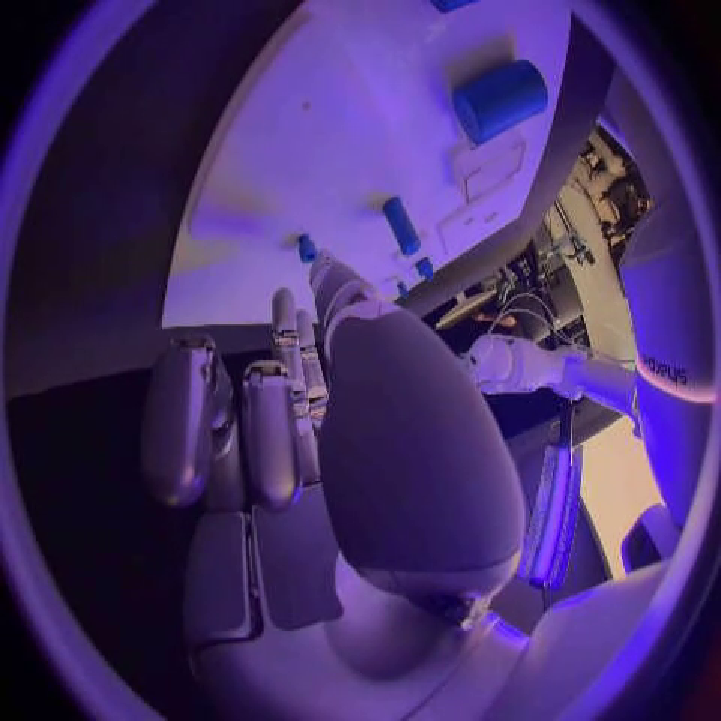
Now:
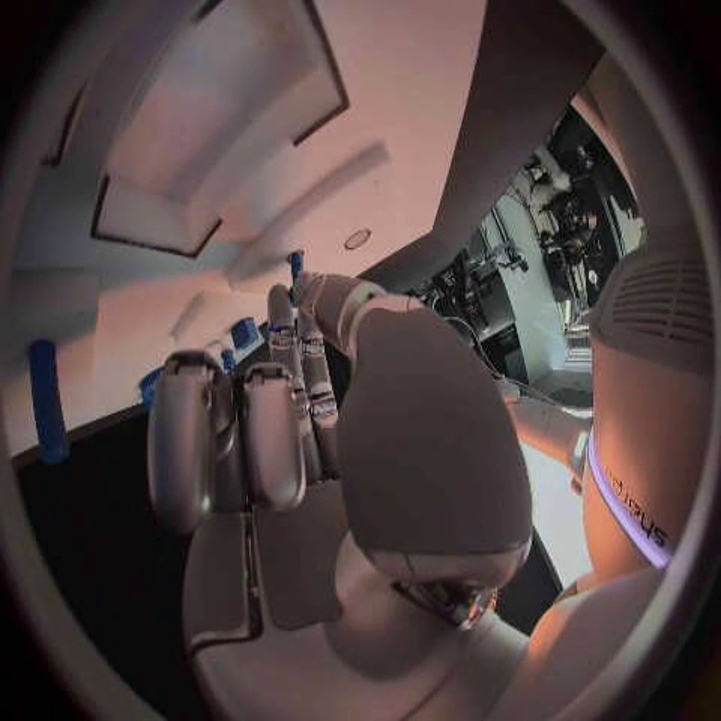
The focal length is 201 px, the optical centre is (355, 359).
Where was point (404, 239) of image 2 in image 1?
[504, 222]
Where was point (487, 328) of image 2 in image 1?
[558, 319]
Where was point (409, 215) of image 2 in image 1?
[511, 206]
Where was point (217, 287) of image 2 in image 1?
[433, 228]
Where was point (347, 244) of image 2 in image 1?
[485, 220]
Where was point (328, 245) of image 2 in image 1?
[479, 219]
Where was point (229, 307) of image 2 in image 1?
[426, 245]
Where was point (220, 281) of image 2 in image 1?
[436, 225]
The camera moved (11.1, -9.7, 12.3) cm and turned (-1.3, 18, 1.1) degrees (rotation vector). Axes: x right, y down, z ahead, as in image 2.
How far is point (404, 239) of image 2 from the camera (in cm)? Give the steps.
Same point in image 1: (504, 222)
Lens distortion: too large to triangulate
Depth ≈ 21.2 cm
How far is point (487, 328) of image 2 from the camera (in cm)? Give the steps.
Same point in image 1: (558, 319)
Lens distortion: too large to triangulate
Depth ≈ 122.6 cm
